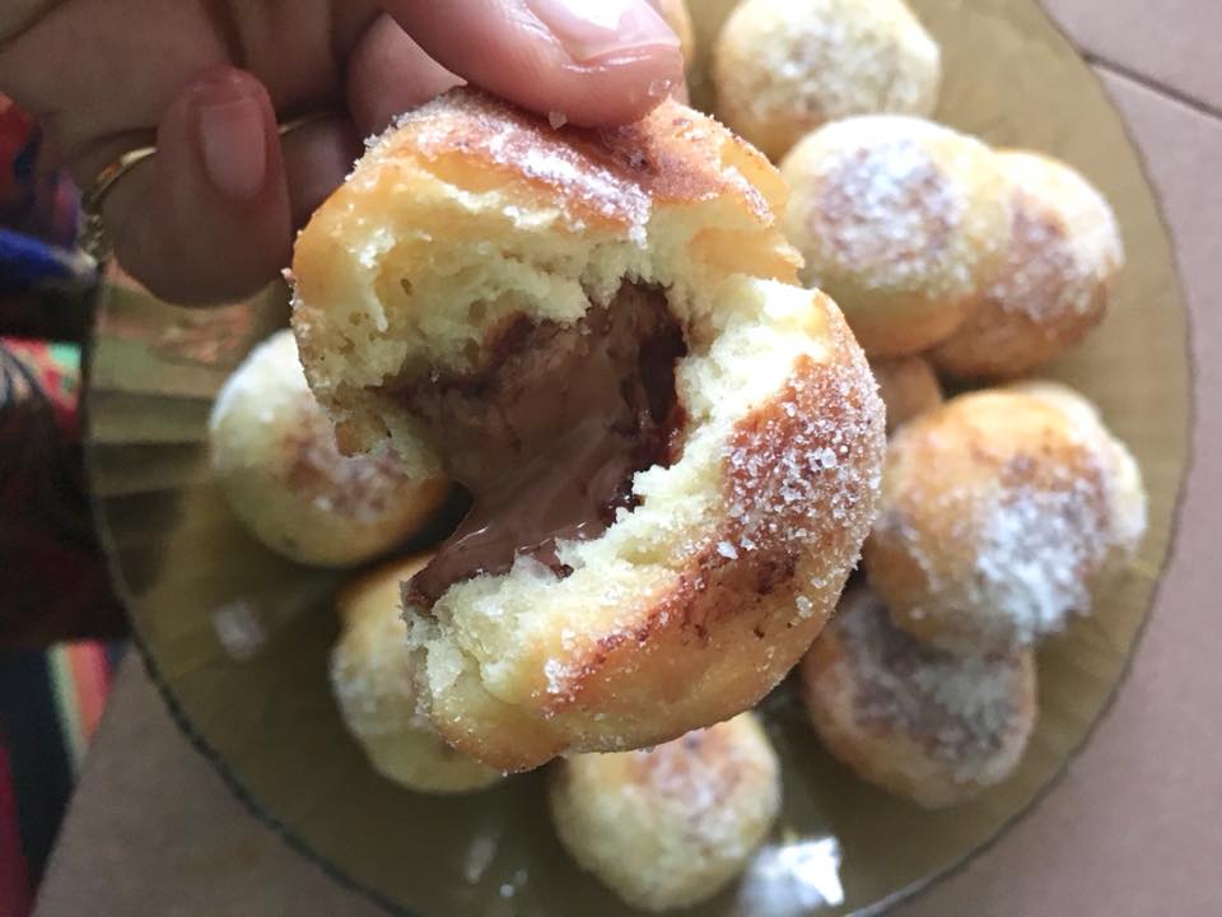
i need the depth for the spot at column 826, row 455
[m] Leave out the unit.
0.160
Find the difference in distance from the camera, the spot at column 113, row 308 versus the torn doughnut half seen at column 593, row 417. [m] Leave out the unit.
0.062
How much more distant from the viewpoint is the spot at column 1123, row 215 than the spot at column 836, row 405, in m? Leave out the unit.
0.096
distance the torn doughnut half seen at column 593, row 417 and the spot at column 826, row 455
[m] Leave out the unit.
0.025
How long would a straight line from the spot at column 836, row 405 to the spot at column 113, row 308 be, in m? Leave out the unit.
0.115
